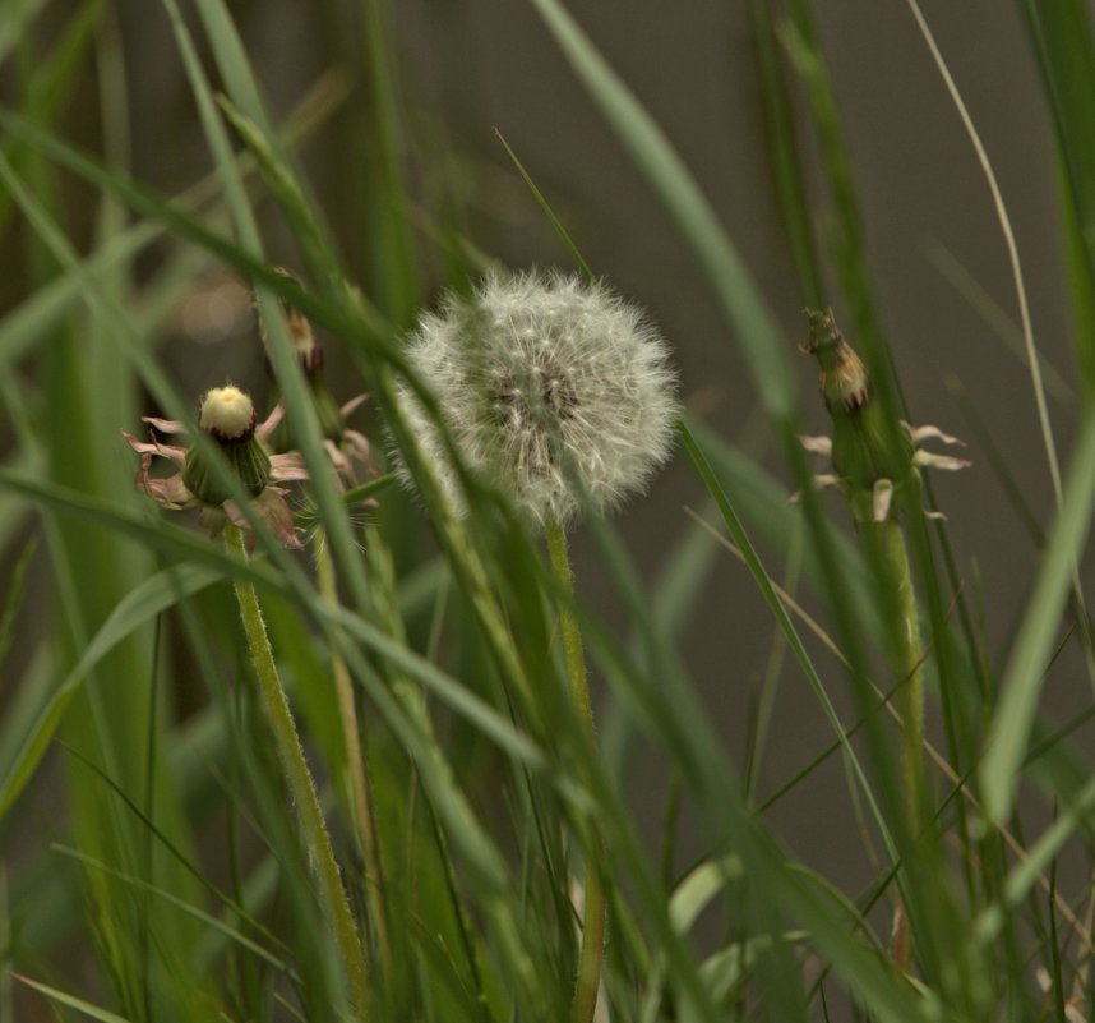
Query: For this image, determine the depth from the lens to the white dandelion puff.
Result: 40.1 cm
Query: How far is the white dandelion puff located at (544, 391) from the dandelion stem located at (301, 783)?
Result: 8.0 cm
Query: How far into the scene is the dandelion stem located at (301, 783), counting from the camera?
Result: 36.0 cm
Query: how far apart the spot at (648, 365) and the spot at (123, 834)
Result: 11.4 cm
